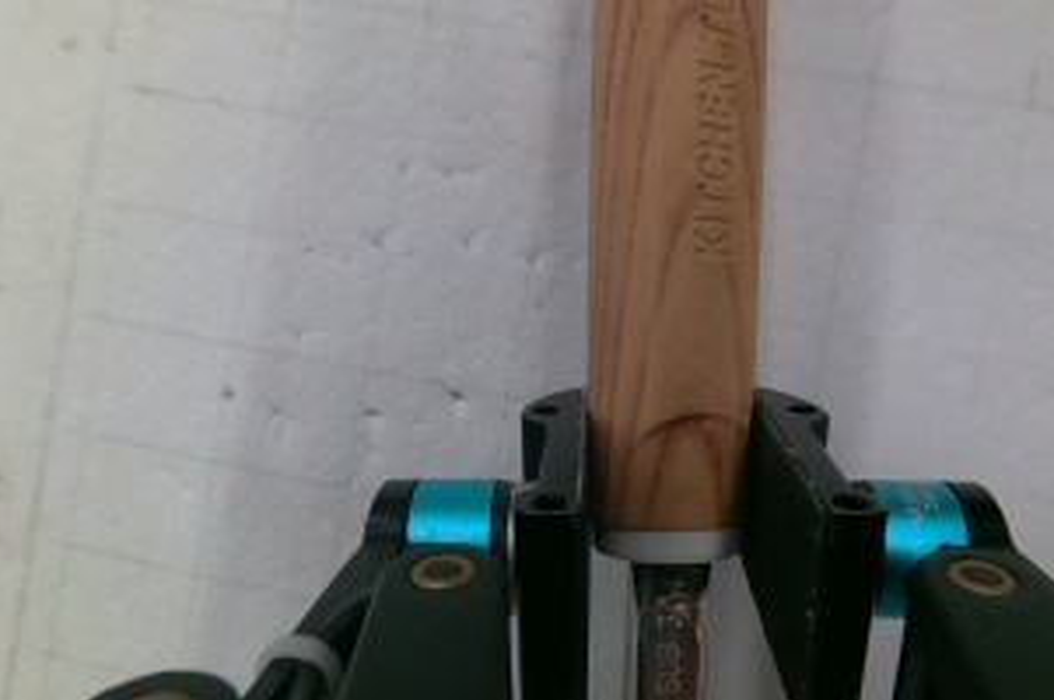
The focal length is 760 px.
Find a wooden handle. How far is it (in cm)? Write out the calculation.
Pixel: (681, 47)
Edges: (594, 266), (758, 268)
Span in the image = sqrt((758 - 594)^2 + (268 - 266)^2) = 164 px
True span ≈ 1.8 cm
Depth = focal length * true span / span in the image = 760 * 1.8 / 164 = 8.3 cm
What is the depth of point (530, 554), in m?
0.072
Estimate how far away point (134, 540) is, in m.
0.129
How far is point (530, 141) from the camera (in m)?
0.122
